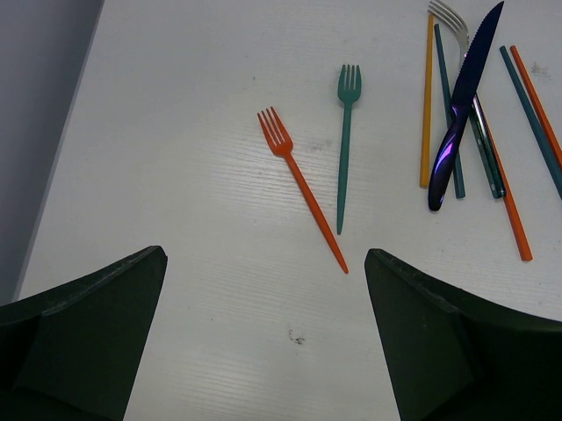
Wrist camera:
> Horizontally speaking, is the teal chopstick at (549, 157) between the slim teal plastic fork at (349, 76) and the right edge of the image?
yes
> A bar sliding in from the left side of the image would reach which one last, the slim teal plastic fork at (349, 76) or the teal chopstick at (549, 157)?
the teal chopstick
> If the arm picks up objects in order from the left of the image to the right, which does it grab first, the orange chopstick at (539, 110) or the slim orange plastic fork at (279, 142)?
the slim orange plastic fork
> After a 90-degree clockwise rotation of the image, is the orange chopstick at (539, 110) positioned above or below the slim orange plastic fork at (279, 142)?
below
